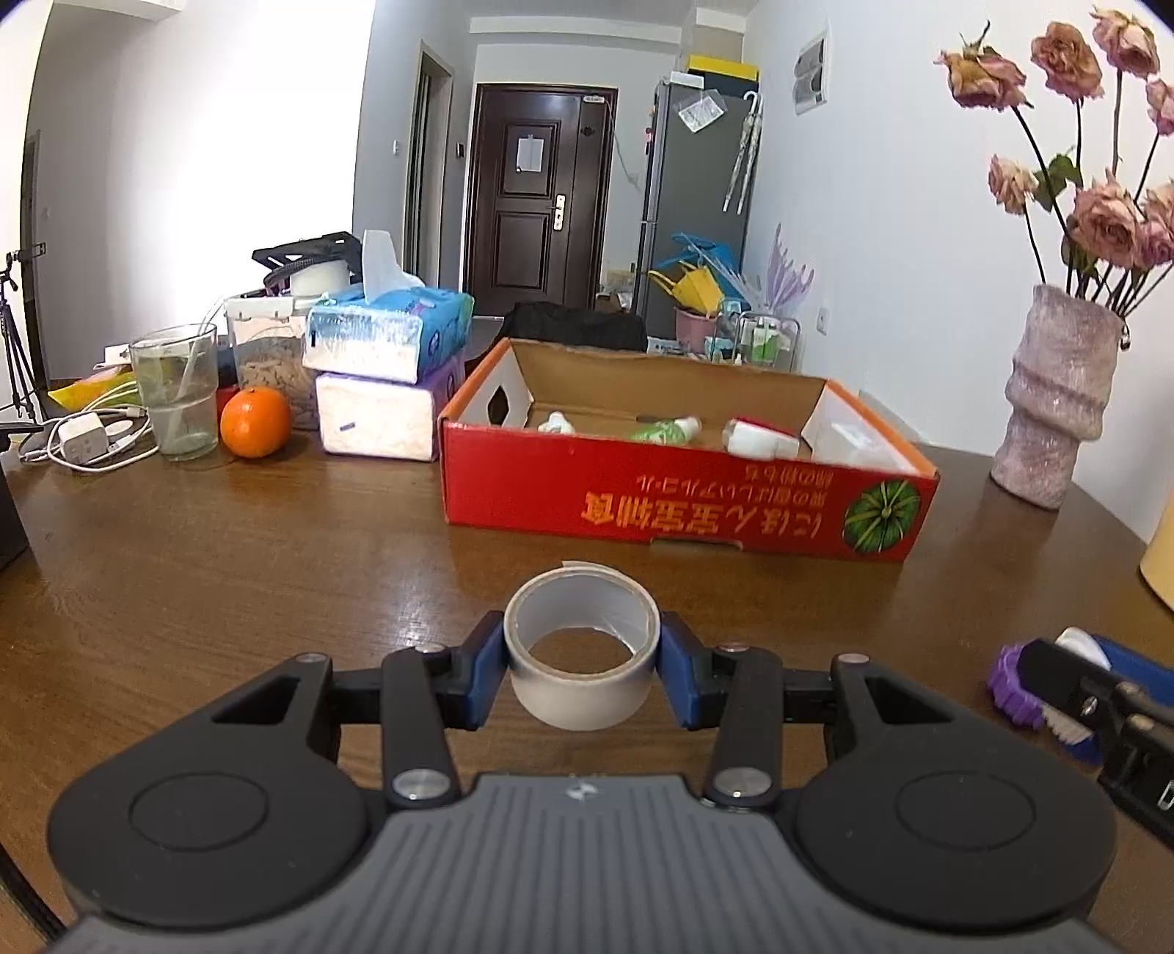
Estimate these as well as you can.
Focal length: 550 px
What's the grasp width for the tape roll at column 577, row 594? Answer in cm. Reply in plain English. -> A gripper closing on the tape roll at column 577, row 594 needs an opening of about 3.8cm.
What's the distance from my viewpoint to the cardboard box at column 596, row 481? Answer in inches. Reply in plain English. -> The cardboard box at column 596, row 481 appears at a camera distance of 12.6in.
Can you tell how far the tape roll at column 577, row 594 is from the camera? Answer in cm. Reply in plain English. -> The z-distance from the camera to the tape roll at column 577, row 594 is 15.7cm.
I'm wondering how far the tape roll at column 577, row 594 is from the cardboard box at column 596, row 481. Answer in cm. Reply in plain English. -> Taking depth into account, the cardboard box at column 596, row 481 and the tape roll at column 577, row 594 are 16.7cm apart.
